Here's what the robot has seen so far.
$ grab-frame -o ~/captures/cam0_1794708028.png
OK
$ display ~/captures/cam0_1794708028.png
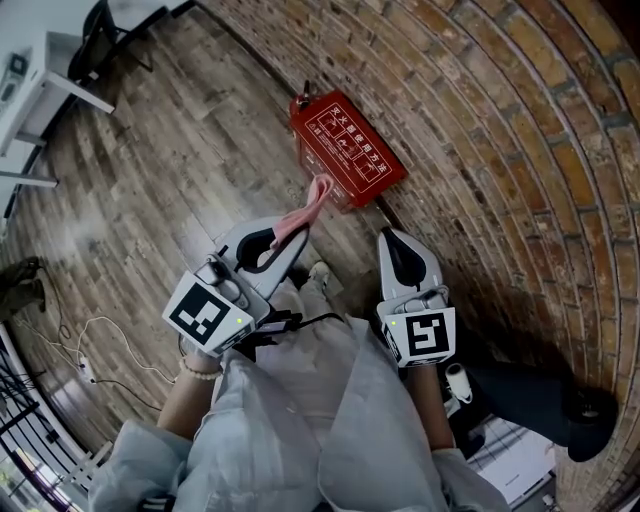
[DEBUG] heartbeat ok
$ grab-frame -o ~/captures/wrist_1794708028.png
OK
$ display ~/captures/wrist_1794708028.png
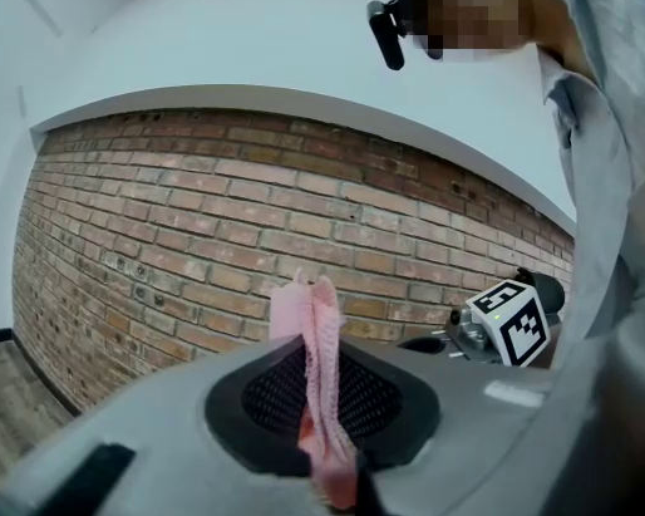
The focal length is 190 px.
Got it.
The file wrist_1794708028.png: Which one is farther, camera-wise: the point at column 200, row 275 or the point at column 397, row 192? the point at column 397, row 192
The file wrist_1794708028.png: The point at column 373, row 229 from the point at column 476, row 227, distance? approximately 0.386 m
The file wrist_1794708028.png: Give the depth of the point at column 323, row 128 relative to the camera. approximately 0.496 m
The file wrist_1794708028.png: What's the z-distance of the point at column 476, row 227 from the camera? approximately 0.546 m
